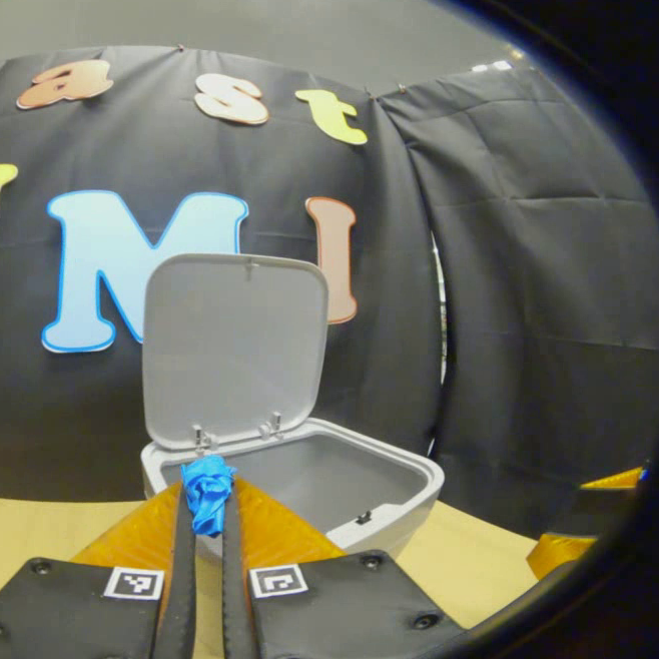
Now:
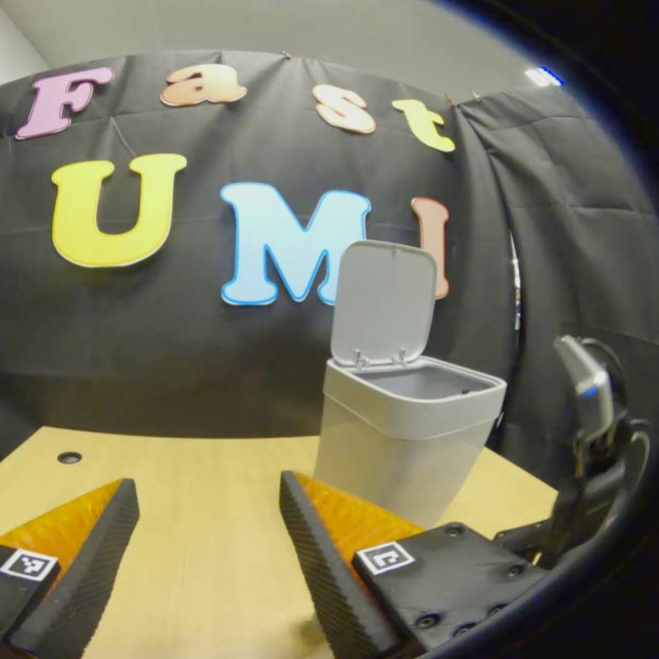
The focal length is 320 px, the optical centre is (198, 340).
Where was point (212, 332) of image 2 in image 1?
[38, 387]
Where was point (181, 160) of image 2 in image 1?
[12, 171]
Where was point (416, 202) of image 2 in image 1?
[311, 203]
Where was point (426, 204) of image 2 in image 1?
[325, 205]
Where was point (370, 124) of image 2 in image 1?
[261, 115]
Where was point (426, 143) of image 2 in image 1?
[331, 135]
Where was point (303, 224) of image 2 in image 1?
[153, 240]
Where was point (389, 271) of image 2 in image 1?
[242, 295]
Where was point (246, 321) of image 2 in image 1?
[77, 373]
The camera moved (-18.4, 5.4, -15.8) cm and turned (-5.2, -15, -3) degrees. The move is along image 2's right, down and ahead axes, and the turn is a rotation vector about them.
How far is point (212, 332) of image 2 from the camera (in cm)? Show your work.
Same point in image 1: (38, 387)
Lens distortion: too large to triangulate
Depth ≈ 76.1 cm
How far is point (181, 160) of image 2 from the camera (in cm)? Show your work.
Same point in image 1: (12, 171)
Lens distortion: too large to triangulate
Depth ≈ 69.6 cm
